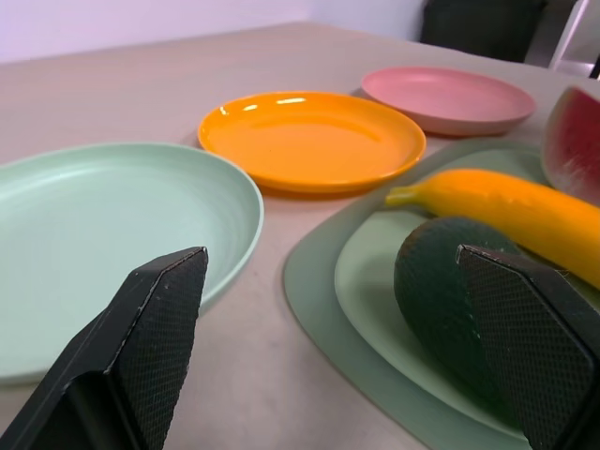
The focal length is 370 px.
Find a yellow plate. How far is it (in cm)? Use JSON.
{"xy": [349, 154], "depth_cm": 30.3}
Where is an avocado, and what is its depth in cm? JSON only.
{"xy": [429, 288], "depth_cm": 13.4}
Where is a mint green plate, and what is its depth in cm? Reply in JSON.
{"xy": [88, 213], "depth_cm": 23.5}
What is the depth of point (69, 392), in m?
0.054
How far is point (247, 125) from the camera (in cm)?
33.5
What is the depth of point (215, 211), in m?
0.226
